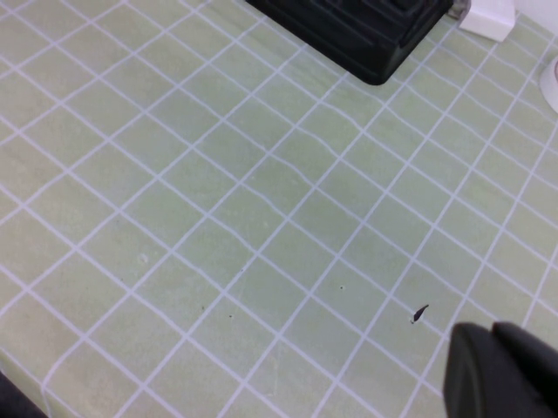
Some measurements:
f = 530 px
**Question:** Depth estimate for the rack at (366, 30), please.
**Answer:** The z-distance from the camera to the rack at (366, 30) is 485 mm.

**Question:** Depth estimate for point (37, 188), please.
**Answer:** The z-distance from the camera to point (37, 188) is 375 mm.

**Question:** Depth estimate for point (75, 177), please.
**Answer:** The z-distance from the camera to point (75, 177) is 386 mm.

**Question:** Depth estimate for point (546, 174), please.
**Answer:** The z-distance from the camera to point (546, 174) is 503 mm.

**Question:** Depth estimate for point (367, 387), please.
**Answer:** The z-distance from the camera to point (367, 387) is 364 mm.

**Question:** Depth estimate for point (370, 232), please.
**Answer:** The z-distance from the camera to point (370, 232) is 425 mm.

